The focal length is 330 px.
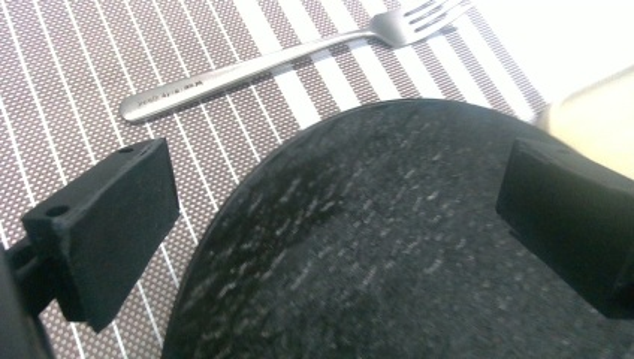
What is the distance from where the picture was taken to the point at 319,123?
131 mm

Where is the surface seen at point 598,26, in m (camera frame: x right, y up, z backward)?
(0.183, 0.100, -0.210)

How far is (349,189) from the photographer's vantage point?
0.13m

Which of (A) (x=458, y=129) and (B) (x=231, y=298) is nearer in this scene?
(B) (x=231, y=298)

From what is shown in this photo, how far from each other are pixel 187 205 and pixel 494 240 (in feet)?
0.44

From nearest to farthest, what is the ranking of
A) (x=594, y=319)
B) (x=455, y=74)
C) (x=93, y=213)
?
(x=93, y=213) → (x=594, y=319) → (x=455, y=74)

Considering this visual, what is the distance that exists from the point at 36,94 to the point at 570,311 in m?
0.25

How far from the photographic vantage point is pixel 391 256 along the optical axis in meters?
0.13

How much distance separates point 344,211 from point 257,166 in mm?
39

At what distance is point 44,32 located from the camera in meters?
0.15

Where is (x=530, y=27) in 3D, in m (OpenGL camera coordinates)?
(0.132, 0.094, -0.200)

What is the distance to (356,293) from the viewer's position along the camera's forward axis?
0.412 ft

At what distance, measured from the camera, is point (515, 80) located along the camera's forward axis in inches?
7.27

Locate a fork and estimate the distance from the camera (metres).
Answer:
(277, 63), 0.162 metres

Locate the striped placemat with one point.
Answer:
(68, 68)

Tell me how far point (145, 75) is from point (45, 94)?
4.2cm

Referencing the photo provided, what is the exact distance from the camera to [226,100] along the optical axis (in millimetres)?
153

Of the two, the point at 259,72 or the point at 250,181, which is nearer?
the point at 250,181

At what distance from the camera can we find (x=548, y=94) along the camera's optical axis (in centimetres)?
18.5
